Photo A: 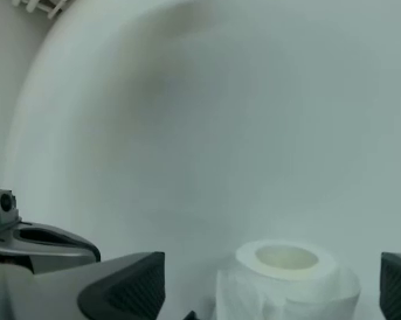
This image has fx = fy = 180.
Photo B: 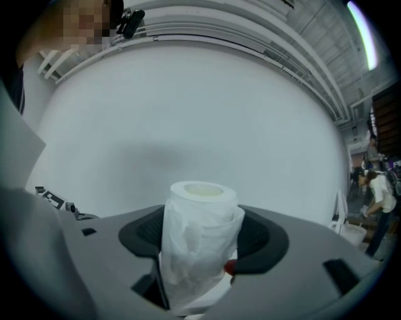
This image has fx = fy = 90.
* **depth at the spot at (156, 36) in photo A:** 26.7 cm.
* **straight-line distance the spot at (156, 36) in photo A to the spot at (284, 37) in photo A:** 20.1 cm.
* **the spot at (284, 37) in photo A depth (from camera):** 16.0 cm.
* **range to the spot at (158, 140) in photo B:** 36.2 cm.
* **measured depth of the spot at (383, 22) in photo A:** 10.0 cm.
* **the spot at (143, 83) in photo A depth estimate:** 25.5 cm.
